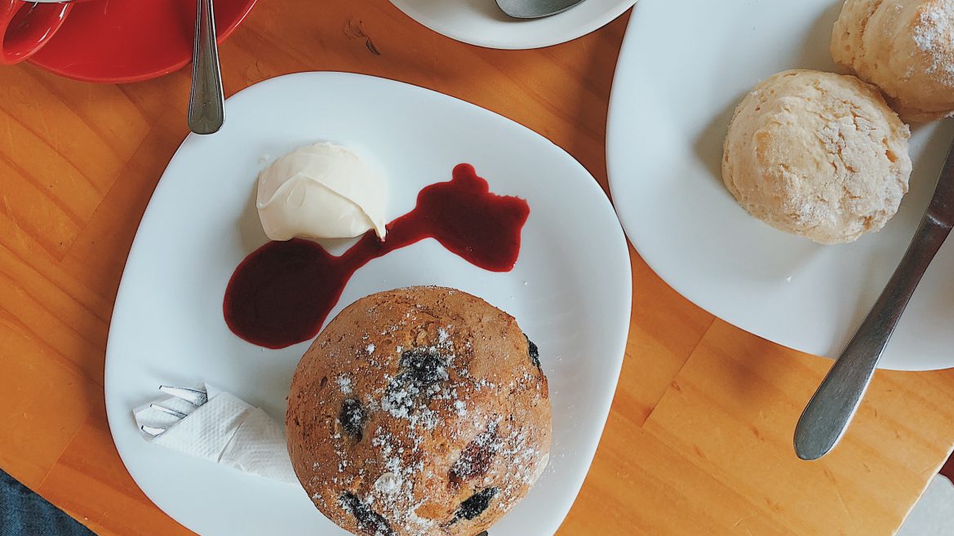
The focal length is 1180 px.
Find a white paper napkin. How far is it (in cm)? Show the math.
Position in the image: (222, 434)
Endpoints: (137, 408), (290, 460)
Apparent span = √((290 − 137)² + (460 − 408)²) = 162 px
Actual span ≈ 6.3 cm
Depth = focal length × actual span / apparent span = 1180 × 6.3 / 162 = 45.9 cm
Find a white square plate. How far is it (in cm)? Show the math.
Position in the image: (228, 228)
Endpoints: (105, 379), (626, 246)
Apparent span = √((626 − 105)² + (379 − 246)²) = 538 px
Actual span ≈ 21.3 cm
Depth = focal length × actual span / apparent span = 1180 × 21.3 / 538 = 46.7 cm
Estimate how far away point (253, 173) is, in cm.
46.7
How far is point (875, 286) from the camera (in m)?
0.471
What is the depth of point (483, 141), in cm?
46.8
